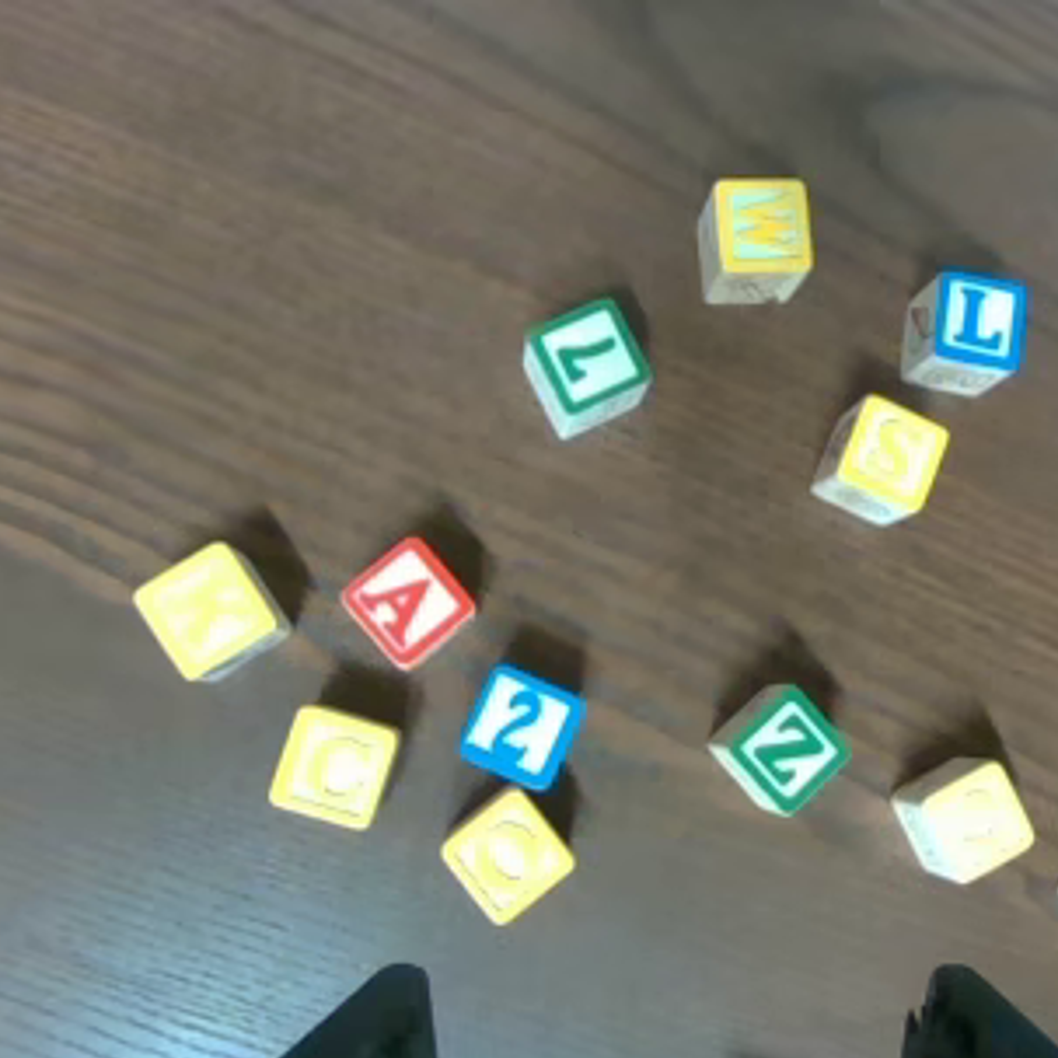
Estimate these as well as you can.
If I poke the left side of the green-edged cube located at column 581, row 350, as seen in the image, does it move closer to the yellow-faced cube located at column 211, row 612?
no

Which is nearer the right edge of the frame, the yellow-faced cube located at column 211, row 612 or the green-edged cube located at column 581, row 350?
the green-edged cube

